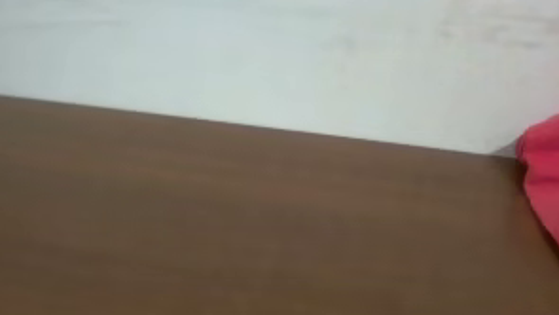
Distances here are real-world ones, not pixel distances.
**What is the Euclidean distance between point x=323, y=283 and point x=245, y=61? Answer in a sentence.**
It's about 29.0 centimeters.

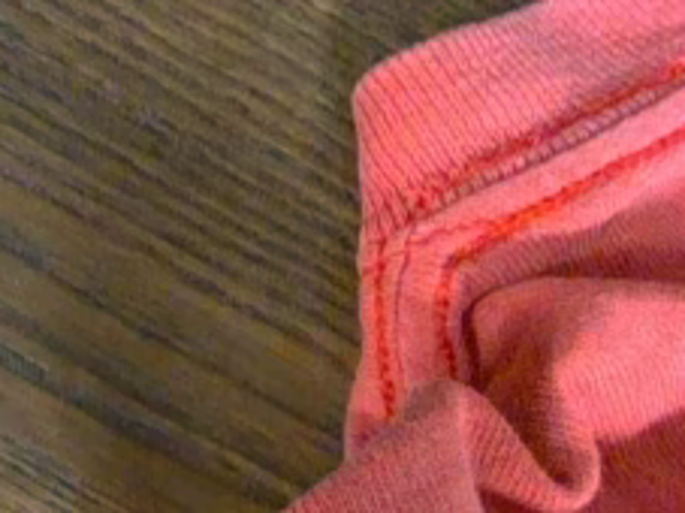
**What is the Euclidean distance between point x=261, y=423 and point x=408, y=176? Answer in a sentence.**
It's about 3.4 centimeters.

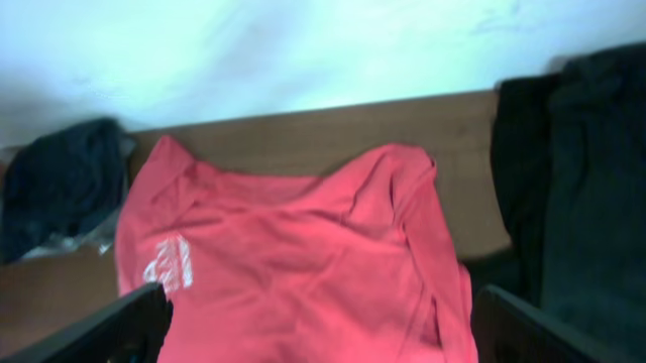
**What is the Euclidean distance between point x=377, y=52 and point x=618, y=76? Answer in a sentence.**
It's about 31.6 centimeters.

